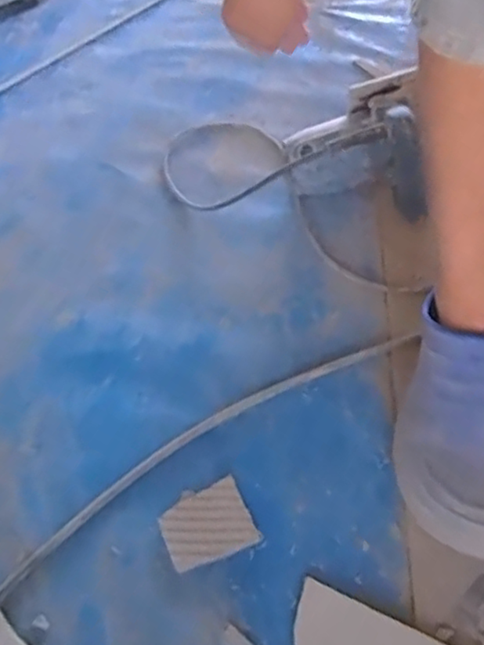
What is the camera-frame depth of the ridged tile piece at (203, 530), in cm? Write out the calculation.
Edges: (165, 545), (249, 511)
Real span across the view ~ 7.8 cm
Apparent span = sqrt((249 - 165)**2 + (545 - 511)**2) = 91 px
Focal length ~ 620 px
Depth = focal length * real span / apparent span = 620 * 7.8 / 91 = 53.1 cm
